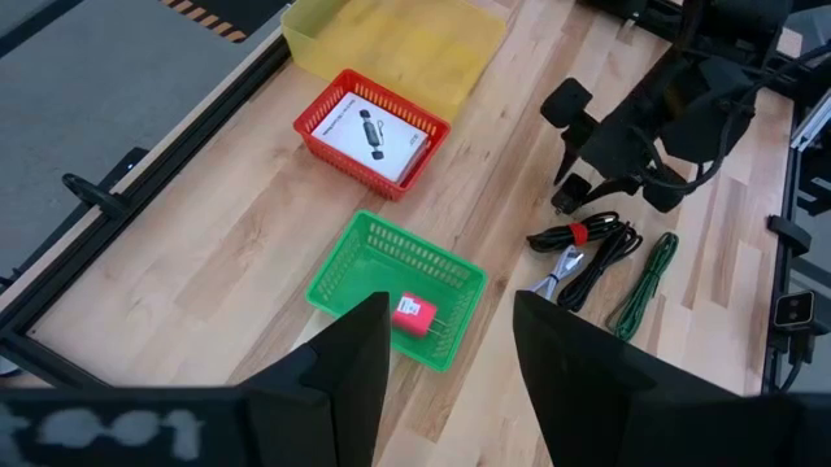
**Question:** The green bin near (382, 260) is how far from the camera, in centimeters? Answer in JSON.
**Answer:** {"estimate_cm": 48.3}

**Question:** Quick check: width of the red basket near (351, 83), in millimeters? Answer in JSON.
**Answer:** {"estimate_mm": 150}

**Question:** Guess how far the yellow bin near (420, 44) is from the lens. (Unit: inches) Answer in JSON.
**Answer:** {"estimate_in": 24.9}

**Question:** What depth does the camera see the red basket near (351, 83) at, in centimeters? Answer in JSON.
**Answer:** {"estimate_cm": 52.5}

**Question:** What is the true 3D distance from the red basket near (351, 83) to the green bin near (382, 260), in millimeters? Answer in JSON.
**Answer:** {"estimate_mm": 227}

